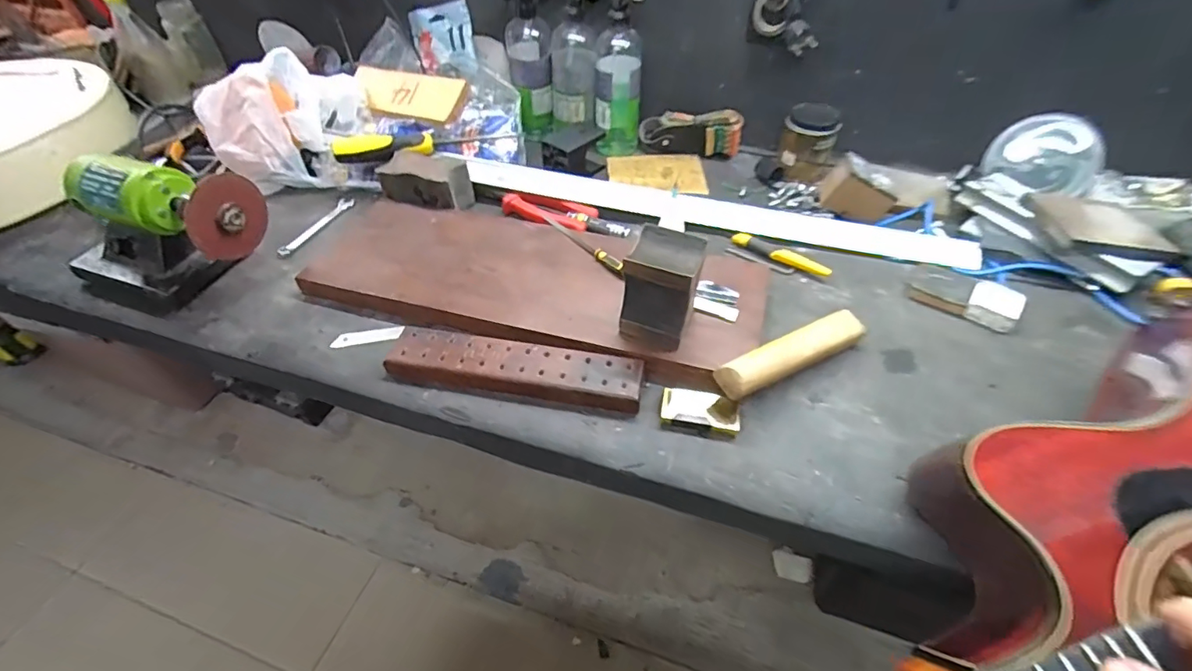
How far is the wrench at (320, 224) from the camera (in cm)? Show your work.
Edges: (278, 257), (352, 198)
Actual size parallel to the image plane ~ 12.4 cm
Size in pixels = sqrt((352 - 278)**2 + (257 - 198)**2) = 95 px
Focal length ~ 520 px
Distance = focal length * actual size / size in pixels = 520 * 12.4 / 95 = 67.9 cm
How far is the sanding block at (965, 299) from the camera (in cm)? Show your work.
Edges: (909, 274), (1021, 316)
Actual size parallel to the image plane ~ 13.1 cm
Size in pixels = sqrt((1021 - 909)**2 + (316 - 274)**2) = 120 px
Distance = focal length * actual size / size in pixels = 520 * 13.1 / 120 = 56.8 cm
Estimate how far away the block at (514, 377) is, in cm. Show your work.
Edges: (388, 352), (641, 387)
Actual size parallel to the image plane ~ 24.8 cm
Size in pixels = sqrt((641 - 388)**2 + (387 - 352)**2) = 255 px
Distance = focal length * actual size / size in pixels = 520 * 24.8 / 255 = 50.6 cm
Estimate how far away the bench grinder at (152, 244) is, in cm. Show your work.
Edges: (66, 197), (264, 197)
Actual size parallel to the image plane ~ 21.9 cm
Size in pixels = 264 - 66 = 198 px
Distance = focal length * actual size / size in pixels = 520 * 21.9 / 198 = 57.5 cm
